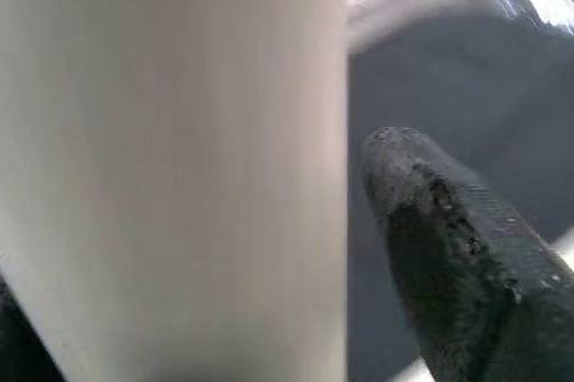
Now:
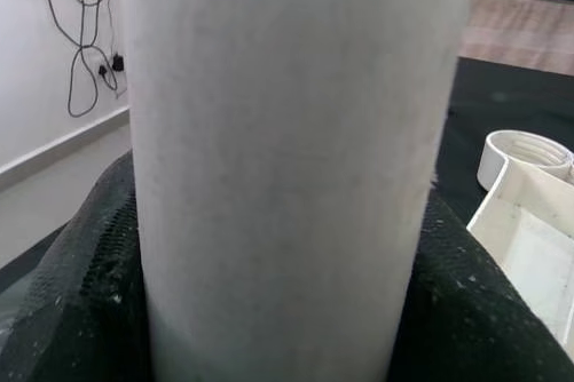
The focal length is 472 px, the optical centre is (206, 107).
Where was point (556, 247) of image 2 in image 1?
out of view
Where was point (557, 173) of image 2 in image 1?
out of view
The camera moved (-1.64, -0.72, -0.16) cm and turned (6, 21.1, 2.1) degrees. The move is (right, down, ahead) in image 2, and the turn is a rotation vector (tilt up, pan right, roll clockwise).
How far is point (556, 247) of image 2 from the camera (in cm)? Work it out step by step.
In image 1: out of view, so can't triangulate
Depth by eye ≈ 31.6 cm
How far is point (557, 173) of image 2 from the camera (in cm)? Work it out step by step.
In image 1: out of view, so can't triangulate
Depth by eye ≈ 35.8 cm
